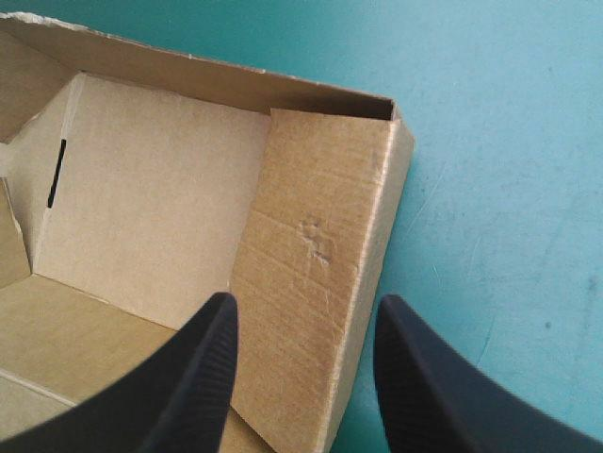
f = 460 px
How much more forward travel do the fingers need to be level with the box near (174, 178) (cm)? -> 25.3 cm.
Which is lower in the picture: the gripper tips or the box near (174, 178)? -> The gripper tips.
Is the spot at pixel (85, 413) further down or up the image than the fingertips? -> Down.
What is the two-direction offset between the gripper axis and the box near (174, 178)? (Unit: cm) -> Left by 10.3 cm, then down by 4.0 cm.
